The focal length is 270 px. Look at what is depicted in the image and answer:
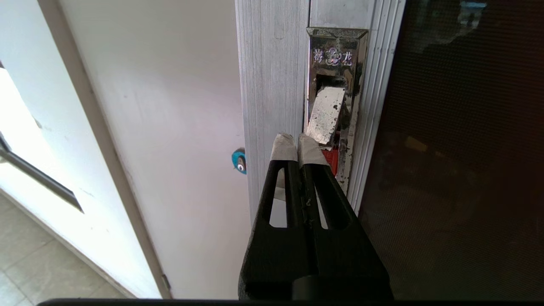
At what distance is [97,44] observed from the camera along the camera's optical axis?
62.9 cm

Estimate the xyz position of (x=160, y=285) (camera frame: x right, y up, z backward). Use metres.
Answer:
(-0.492, -0.561, -1.186)

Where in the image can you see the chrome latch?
(333, 106)

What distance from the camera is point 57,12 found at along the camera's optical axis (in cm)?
64.6

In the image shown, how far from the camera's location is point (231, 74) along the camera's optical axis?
1.494ft

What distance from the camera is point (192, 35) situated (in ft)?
1.516

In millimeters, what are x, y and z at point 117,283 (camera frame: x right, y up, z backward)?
(-883, -718, -1543)

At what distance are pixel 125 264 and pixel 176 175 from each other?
33.86 inches

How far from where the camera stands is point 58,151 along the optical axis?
3.407ft

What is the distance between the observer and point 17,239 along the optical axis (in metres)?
1.856

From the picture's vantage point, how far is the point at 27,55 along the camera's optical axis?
781 millimetres

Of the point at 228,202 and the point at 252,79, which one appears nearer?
the point at 252,79

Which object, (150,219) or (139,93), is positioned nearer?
(139,93)

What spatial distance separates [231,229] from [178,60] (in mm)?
406

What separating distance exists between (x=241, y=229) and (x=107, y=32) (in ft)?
1.742

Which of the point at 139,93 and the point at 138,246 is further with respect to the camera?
the point at 138,246

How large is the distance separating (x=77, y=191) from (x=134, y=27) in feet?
3.005

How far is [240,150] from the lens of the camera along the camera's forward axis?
52.8cm
